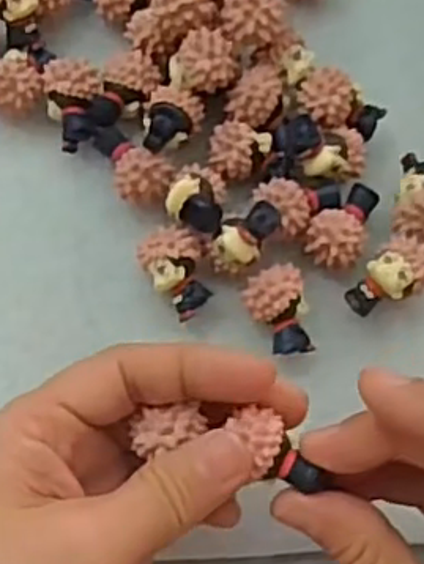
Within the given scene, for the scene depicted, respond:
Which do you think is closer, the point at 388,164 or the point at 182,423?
the point at 182,423

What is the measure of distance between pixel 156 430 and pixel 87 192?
0.12 meters

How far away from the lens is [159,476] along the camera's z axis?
0.23m

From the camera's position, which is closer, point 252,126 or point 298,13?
point 252,126

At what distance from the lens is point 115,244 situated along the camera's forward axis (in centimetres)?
33.2

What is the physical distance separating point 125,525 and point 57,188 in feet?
0.50

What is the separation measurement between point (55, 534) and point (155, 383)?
50mm

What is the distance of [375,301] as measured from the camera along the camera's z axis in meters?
0.32

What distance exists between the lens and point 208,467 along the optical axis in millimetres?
235

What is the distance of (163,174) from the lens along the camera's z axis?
1.069 ft

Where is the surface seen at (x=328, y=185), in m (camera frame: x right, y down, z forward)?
(0.039, -0.032, 0.332)

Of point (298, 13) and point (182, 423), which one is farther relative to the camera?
point (298, 13)

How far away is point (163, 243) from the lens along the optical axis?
31.3 cm

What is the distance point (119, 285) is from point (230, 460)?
0.11 metres

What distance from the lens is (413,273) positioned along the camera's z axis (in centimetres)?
31.9

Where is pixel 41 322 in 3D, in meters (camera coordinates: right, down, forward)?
(-0.059, 0.014, 0.321)

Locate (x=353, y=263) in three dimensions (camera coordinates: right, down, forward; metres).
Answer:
(0.047, -0.005, 0.325)

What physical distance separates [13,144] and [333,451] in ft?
0.56

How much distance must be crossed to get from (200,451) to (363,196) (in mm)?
131

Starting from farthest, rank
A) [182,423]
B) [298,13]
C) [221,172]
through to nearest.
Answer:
[298,13], [221,172], [182,423]

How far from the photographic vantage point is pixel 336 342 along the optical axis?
0.33 m

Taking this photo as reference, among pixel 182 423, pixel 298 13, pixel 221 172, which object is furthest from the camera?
pixel 298 13

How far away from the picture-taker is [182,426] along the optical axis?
25.1 centimetres
